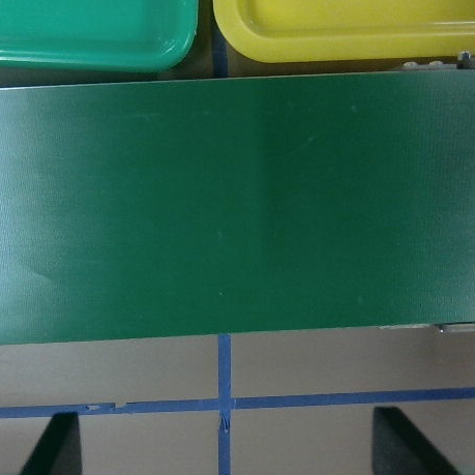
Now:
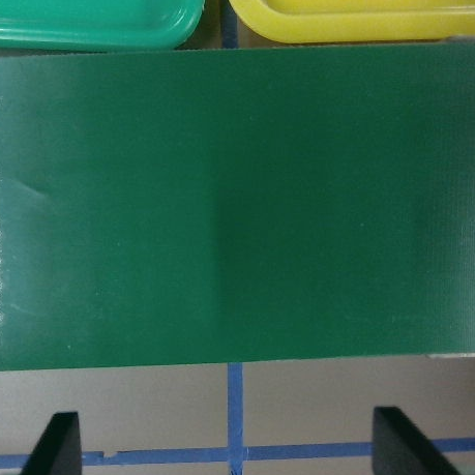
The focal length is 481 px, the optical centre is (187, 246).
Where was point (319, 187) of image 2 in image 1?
[291, 194]
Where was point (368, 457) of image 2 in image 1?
[336, 406]
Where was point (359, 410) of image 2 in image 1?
[329, 368]
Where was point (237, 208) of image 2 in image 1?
[223, 211]
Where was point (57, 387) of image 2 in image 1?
[75, 351]
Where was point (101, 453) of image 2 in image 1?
[113, 404]
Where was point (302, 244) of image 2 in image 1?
[277, 240]
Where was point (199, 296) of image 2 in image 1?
[192, 282]
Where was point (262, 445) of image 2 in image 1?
[247, 396]
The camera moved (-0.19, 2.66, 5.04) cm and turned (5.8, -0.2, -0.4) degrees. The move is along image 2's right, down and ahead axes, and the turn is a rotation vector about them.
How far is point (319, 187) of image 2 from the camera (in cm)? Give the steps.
Same point in image 1: (291, 194)
Lens distortion: small
With the camera's turn undone = (291, 194) rotated by (-5.8, 0.2, 0.4) degrees = (292, 244)
Parallax in y = 244 - 187 = 57 px
Pixels from centre = 244 - 246 = -2 px
Depth = (focal length × move down - pixels from centre × move ahead) / parallax = (481 × 2.66 - (-2) × 5.04) / 57 = (1279.46 - (-10.08)) / 57 = 1289.54 / 57 = 22.6 cm
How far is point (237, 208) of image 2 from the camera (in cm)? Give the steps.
Same point in image 1: (223, 211)
Lens distortion: small
With the camera's turn undone = (223, 211) rotated by (-5.8, 0.2, 0.4) degrees = (225, 260)
Parallax in y = 260 - 208 = 52 px
Pixels from centre = 260 - 246 = 14 px
Depth = (focal length × move down - pixels from centre × move ahead) / parallax = (481 × 2.66 - 14 × 5.04) / 52 = (1279.46 - 70.56) / 52 = 1208.9 / 52 = 23.2 cm
